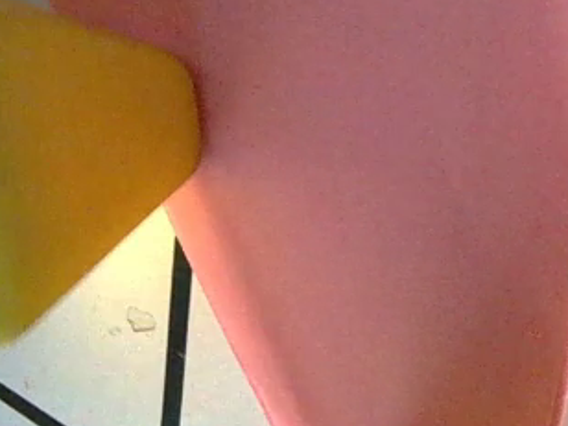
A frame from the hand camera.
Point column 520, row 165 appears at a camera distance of 7.1 centimetres.
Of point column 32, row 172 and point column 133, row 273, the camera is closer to point column 32, row 172.
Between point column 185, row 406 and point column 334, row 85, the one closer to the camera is point column 334, row 85.
